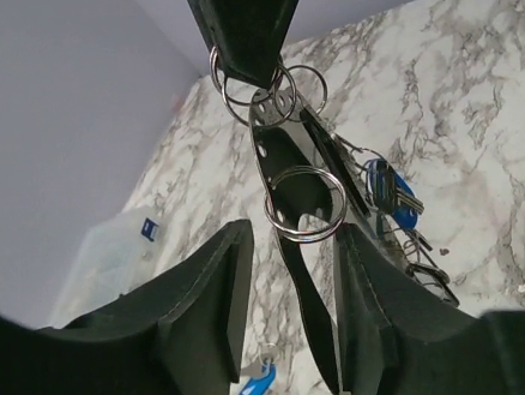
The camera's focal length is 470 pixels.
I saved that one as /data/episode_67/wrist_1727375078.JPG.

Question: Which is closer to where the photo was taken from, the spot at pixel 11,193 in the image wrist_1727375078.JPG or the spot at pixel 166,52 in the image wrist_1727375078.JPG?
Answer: The spot at pixel 11,193 in the image wrist_1727375078.JPG

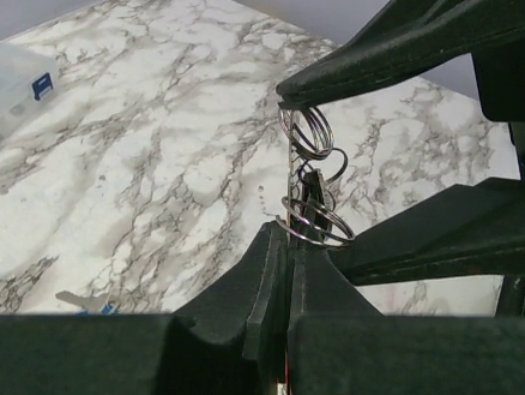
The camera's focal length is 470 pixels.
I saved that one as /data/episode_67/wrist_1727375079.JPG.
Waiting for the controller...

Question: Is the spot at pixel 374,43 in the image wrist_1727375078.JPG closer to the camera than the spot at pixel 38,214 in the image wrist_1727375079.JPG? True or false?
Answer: False

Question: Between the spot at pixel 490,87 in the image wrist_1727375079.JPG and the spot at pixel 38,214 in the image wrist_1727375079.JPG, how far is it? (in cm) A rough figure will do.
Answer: 44 cm

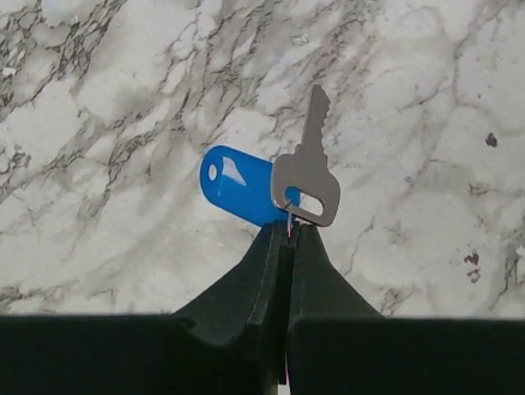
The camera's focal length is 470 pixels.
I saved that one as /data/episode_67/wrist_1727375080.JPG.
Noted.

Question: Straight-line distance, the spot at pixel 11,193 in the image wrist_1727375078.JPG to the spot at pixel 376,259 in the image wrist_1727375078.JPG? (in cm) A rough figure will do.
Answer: 71 cm

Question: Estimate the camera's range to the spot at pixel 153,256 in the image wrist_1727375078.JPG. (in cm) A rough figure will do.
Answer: 67 cm

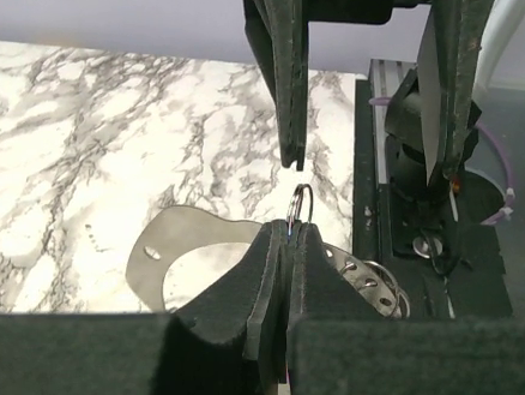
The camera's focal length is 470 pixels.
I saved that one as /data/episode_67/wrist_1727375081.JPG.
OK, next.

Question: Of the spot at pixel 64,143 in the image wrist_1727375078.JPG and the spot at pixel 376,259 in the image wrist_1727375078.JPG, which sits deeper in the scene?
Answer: The spot at pixel 64,143 in the image wrist_1727375078.JPG

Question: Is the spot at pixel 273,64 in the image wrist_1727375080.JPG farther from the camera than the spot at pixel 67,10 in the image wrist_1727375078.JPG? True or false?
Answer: False

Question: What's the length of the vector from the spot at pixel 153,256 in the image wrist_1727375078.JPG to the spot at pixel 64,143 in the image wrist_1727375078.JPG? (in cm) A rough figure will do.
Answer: 25 cm

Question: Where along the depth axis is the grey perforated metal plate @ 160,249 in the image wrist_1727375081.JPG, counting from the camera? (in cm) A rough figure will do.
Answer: 48 cm

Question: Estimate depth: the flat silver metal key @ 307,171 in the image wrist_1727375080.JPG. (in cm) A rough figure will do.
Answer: 15 cm

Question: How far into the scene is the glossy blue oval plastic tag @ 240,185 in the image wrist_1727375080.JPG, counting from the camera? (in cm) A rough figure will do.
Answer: 17 cm

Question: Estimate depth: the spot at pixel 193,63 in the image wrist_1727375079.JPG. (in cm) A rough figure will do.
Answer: 69 cm

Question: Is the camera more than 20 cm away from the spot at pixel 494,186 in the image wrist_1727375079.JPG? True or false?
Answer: False

